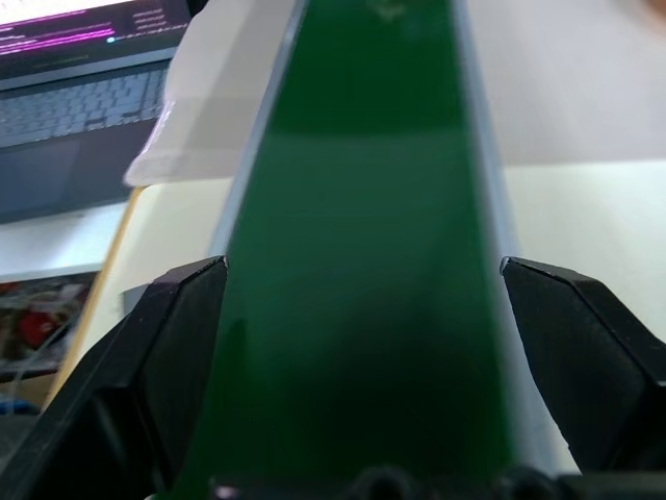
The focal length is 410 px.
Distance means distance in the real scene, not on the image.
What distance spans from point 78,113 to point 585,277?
0.498m

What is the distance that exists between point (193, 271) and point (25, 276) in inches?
12.82

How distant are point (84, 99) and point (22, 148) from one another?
8.2 cm

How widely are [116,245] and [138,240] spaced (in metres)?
0.014

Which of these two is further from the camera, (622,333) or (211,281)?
(211,281)

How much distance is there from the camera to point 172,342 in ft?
0.224

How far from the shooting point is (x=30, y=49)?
43.6cm

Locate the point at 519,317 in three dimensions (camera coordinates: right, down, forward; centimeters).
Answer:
(4.3, 1.6, 9.5)

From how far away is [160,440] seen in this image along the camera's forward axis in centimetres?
6.4

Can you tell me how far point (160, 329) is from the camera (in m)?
0.066

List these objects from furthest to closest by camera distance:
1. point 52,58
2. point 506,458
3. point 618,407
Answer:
point 52,58
point 506,458
point 618,407

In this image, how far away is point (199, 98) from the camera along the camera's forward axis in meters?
0.284

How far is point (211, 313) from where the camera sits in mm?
90

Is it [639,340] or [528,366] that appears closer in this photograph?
[639,340]

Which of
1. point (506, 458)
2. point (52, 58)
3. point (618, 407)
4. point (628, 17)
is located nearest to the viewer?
point (618, 407)

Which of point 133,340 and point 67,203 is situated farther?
point 67,203

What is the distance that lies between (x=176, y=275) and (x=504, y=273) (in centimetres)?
7.6

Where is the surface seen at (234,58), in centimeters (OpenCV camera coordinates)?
(-7.4, -14.2, 30.5)

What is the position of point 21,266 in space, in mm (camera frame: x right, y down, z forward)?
(-252, 13, 328)

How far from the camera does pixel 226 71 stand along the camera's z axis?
0.297m

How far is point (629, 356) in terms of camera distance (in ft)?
0.203

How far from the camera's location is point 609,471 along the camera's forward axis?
66 mm
